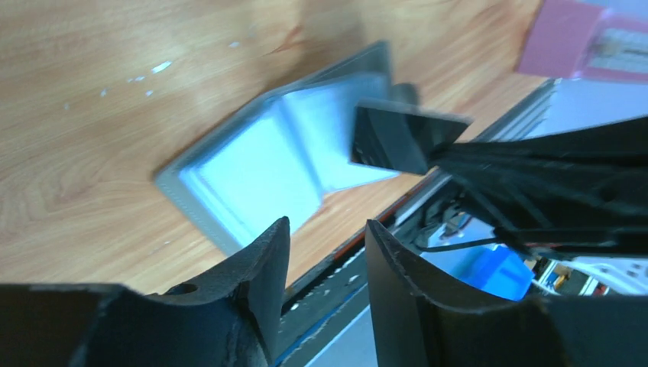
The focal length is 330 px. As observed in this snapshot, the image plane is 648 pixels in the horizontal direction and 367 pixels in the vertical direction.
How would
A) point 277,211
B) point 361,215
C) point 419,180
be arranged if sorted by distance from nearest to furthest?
point 277,211, point 361,215, point 419,180

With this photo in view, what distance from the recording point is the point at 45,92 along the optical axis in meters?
0.128

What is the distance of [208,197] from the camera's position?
188 mm

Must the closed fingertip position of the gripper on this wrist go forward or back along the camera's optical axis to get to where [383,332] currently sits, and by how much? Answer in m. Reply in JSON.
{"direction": "back", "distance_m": 0.053}

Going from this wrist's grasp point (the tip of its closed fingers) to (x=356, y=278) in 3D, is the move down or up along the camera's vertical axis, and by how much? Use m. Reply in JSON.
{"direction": "down", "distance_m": 0.091}

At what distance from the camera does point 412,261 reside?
0.314ft

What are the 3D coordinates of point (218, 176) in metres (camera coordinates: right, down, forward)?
(-0.062, -0.006, 0.183)

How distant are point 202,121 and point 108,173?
0.168 ft

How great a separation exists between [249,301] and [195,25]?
0.139m

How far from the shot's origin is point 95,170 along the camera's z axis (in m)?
0.152

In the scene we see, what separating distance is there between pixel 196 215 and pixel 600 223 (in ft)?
0.725

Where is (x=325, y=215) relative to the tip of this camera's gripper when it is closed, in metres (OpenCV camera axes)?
(-0.002, 0.008, 0.142)

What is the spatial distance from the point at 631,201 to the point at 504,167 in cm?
5.4

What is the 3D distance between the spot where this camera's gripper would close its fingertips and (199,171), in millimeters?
77

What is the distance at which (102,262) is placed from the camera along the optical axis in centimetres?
17.3

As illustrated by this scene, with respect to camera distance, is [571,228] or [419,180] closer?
[571,228]

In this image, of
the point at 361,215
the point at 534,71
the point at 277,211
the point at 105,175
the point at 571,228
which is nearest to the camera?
the point at 105,175

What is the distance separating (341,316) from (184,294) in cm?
36.4

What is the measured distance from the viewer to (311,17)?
193 mm

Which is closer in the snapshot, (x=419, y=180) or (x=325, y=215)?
(x=325, y=215)

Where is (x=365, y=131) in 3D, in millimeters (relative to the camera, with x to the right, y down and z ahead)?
(22, -35, 209)

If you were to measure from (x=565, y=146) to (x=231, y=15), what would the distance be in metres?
0.180

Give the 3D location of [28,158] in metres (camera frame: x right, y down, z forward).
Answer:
(-0.123, -0.011, 0.133)

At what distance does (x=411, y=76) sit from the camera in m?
0.286

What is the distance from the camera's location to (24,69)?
0.397ft

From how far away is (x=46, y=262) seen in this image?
154mm
